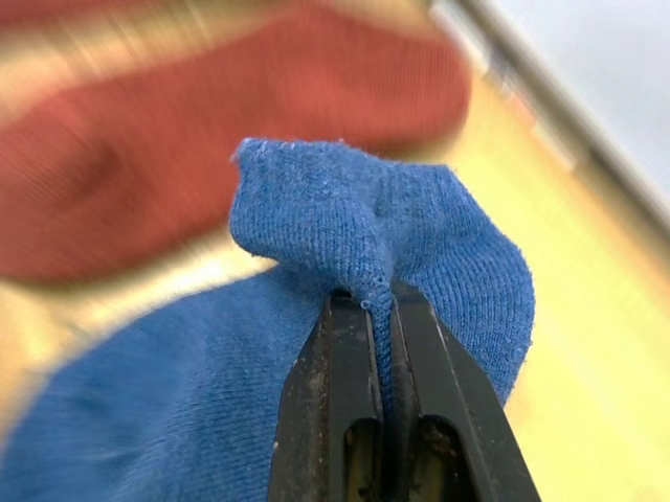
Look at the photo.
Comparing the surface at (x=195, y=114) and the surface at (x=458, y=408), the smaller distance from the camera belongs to the surface at (x=458, y=408).
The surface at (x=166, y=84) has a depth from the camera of 16.7 centimeters.
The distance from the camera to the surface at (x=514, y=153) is 18.5 centimeters.
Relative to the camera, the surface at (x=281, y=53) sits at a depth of 18.3 centimeters.
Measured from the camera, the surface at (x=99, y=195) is 14.5 centimeters away.
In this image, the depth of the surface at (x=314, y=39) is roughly 18.9 centimeters.
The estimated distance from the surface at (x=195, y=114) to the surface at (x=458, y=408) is 14.7 centimeters.
